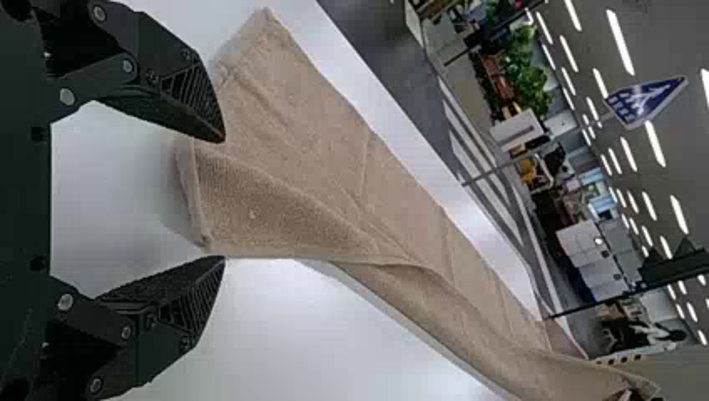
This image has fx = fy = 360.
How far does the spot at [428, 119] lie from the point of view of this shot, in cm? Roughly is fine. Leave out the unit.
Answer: 451
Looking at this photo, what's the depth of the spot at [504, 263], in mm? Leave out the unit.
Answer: 800
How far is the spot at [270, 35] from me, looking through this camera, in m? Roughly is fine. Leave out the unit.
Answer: 0.40
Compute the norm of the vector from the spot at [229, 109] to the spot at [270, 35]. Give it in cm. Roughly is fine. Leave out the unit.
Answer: 14
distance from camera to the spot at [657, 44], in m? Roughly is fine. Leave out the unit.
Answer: 4.58
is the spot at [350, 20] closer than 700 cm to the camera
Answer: Yes
